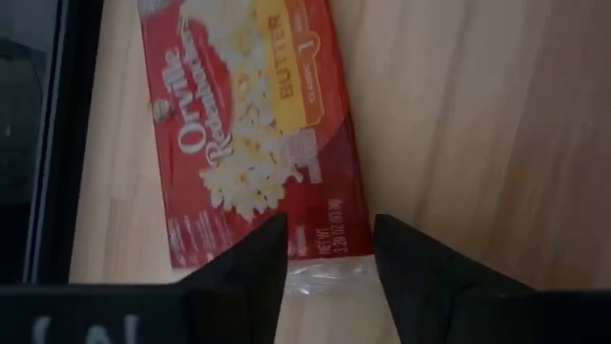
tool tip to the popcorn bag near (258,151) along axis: 30mm
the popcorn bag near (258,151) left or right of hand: Left
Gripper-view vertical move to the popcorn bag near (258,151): Up
